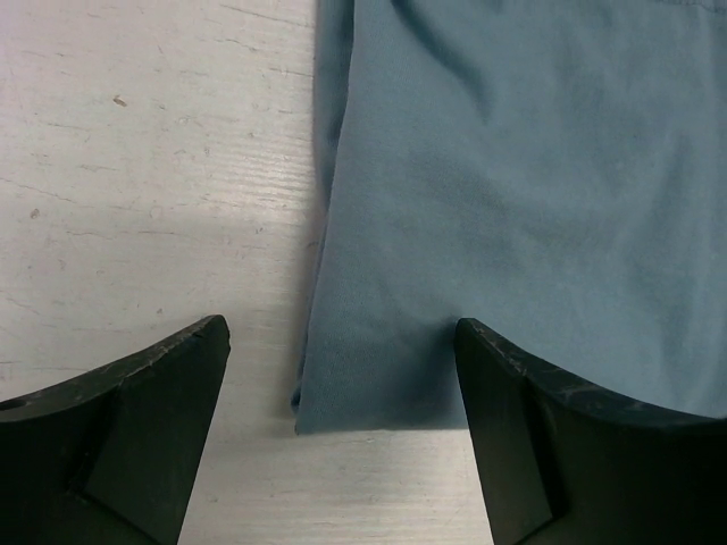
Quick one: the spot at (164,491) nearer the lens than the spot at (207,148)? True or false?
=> True.
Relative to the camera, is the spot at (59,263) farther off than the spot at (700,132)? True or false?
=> False.
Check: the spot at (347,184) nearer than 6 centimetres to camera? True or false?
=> False.
